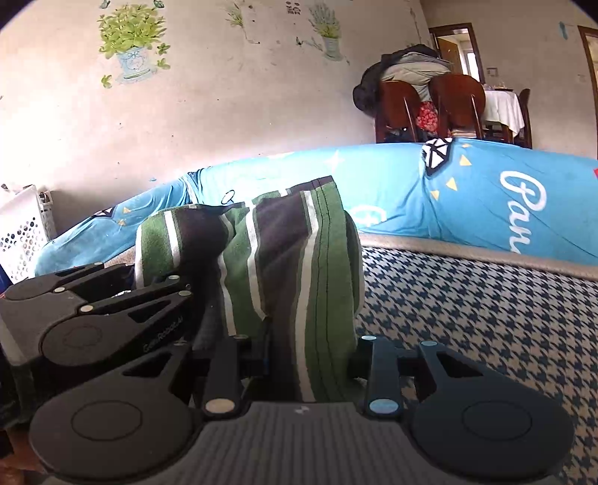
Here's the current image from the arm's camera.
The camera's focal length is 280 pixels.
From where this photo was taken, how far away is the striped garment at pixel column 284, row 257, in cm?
Its depth is about 16.1 cm.
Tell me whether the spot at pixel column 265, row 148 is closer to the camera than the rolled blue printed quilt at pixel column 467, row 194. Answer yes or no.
No
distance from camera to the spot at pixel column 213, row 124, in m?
I'd say 1.123 m.
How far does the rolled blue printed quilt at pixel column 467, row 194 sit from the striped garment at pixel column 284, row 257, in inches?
Just about 14.7 in.
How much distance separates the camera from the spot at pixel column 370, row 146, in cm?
The depth is 49.3 cm.
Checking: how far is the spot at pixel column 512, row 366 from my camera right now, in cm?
That's 20.7 cm.
